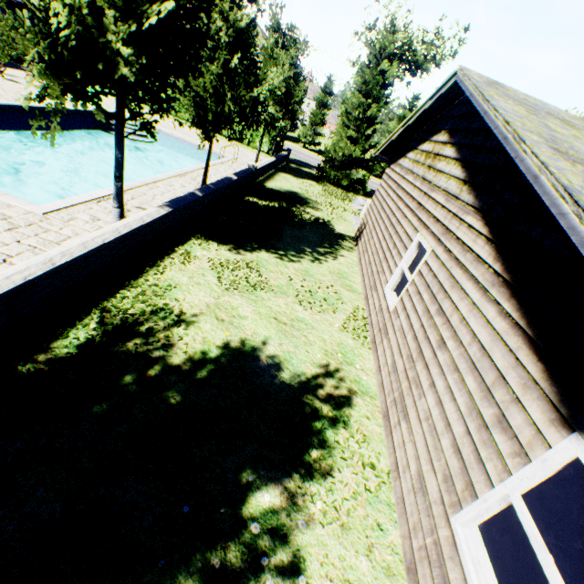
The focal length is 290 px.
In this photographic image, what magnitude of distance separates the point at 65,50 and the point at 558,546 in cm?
1080

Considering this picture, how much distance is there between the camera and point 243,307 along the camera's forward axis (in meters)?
6.40

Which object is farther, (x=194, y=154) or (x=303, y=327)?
(x=194, y=154)

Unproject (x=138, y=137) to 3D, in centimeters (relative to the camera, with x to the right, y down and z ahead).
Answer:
(-996, -1001, 1891)

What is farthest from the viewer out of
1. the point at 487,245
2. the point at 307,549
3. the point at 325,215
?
the point at 325,215

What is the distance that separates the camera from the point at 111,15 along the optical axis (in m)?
4.43

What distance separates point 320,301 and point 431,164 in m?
4.46

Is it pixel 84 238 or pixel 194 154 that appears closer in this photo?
pixel 84 238

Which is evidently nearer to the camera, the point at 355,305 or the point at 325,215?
the point at 355,305

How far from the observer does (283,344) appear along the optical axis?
19.2ft

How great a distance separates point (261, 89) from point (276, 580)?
497 inches

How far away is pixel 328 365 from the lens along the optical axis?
581 centimetres

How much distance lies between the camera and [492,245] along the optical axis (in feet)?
13.1

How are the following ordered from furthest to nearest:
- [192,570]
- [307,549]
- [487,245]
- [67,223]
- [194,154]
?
[194,154]
[67,223]
[487,245]
[307,549]
[192,570]

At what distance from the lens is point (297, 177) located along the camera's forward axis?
2148 cm

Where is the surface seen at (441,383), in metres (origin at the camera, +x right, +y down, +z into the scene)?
(2.02, 1.24, 3.95)

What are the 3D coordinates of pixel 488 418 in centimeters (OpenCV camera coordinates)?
(204, 131, 304)

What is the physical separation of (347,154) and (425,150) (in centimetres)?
1496

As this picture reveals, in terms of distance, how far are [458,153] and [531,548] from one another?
6.79m

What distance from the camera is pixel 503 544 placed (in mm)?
4016

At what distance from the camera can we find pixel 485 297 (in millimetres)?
3730

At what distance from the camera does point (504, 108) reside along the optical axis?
424 centimetres

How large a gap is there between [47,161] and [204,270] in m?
13.0
